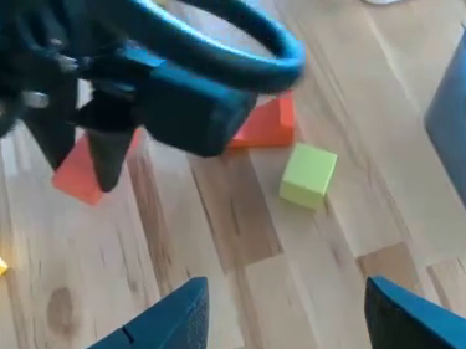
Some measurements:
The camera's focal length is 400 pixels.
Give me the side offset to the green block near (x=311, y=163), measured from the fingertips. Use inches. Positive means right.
1.1
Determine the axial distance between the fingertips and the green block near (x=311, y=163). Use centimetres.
17.1
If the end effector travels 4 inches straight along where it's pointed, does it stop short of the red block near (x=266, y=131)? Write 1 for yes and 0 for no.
1
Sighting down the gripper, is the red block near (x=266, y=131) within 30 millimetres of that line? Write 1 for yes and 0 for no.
1
